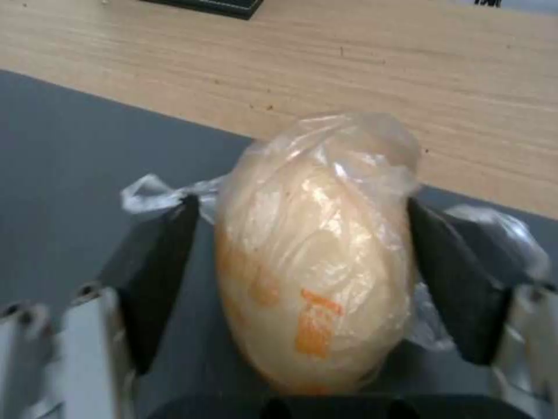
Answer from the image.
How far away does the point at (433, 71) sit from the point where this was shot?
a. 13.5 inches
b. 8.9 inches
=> b. 8.9 inches
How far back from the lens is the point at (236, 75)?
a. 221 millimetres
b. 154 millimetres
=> a. 221 millimetres
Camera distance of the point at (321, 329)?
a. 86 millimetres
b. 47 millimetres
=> a. 86 millimetres
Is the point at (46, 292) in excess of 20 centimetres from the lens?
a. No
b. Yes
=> a. No
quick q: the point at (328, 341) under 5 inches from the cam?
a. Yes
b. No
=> a. Yes
